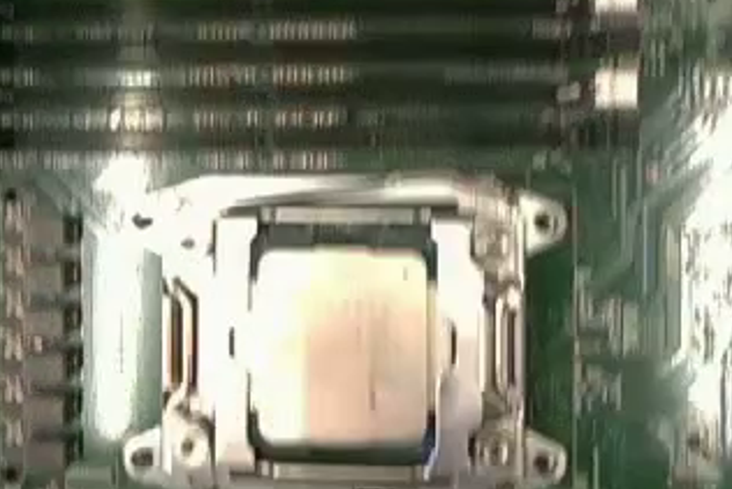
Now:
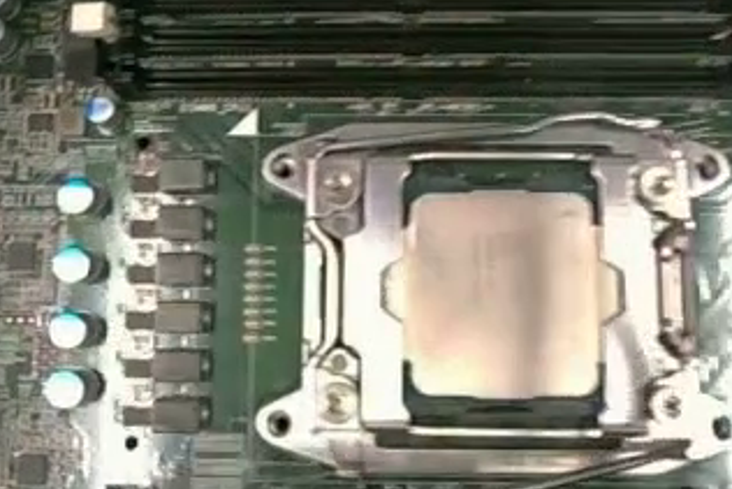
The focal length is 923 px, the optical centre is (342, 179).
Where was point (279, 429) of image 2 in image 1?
[142, 465]
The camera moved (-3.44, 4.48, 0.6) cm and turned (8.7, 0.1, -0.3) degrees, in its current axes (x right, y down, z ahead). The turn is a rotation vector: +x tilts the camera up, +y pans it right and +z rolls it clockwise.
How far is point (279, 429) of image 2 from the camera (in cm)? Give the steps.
In image 1: (142, 465)
Lens distortion: small
Corrected for the turn = (142, 465) rotated by (-8.7, -0.1, 0.3) degrees = (126, 626)
Parallax in y = 626 − 429 = 197 px
Pixels from centre = 626 − 179 = 447 px
Depth = (focal length × move down − pixels from centre × move ahead) ÷ parallax = (923 × 4.48 − 447 × 0.6) ÷ 197 = (4135.04 − 268.2) ÷ 197 = 3866.84 ÷ 197 = 19.6 cm
